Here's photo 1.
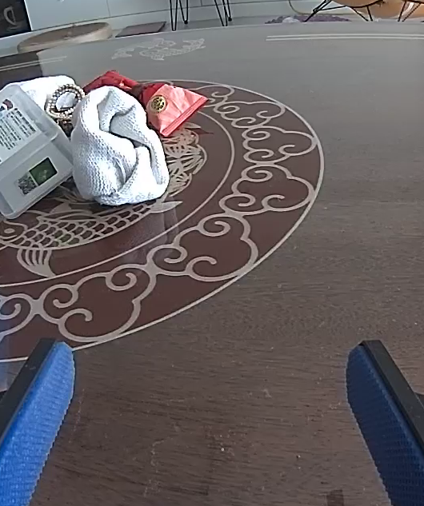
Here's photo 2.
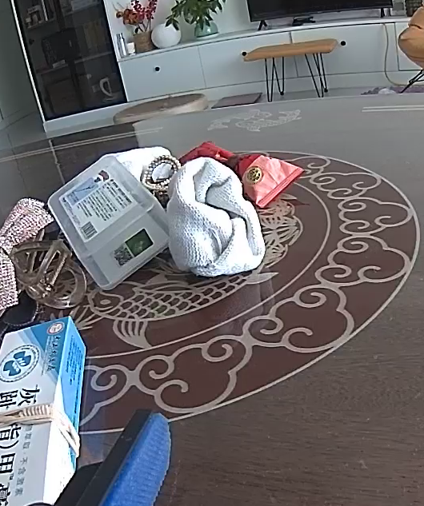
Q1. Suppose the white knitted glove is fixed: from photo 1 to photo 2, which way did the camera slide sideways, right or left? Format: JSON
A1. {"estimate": "left"}

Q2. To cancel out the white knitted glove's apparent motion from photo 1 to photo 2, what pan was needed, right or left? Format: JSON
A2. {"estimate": "right"}

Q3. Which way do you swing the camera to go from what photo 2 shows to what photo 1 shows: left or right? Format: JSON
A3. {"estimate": "right"}

